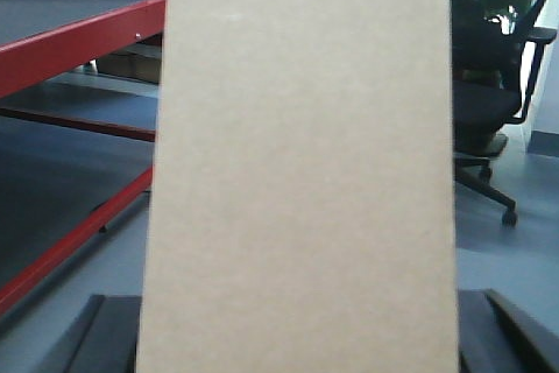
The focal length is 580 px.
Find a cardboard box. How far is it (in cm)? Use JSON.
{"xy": [297, 205], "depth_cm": 8.4}
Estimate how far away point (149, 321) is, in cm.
8.2
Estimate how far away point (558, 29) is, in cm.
232.1
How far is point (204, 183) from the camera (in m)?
0.08
